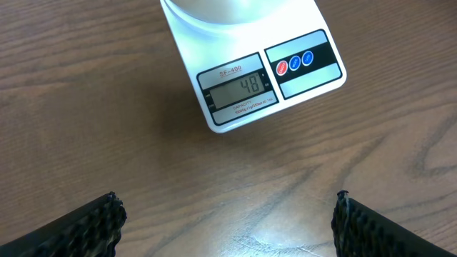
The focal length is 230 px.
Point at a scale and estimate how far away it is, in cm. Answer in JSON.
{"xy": [264, 63], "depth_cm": 23.2}
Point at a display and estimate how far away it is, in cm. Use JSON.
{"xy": [241, 88], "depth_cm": 22.7}
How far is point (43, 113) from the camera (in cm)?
23.0
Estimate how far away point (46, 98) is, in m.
0.23
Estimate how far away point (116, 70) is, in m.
0.24
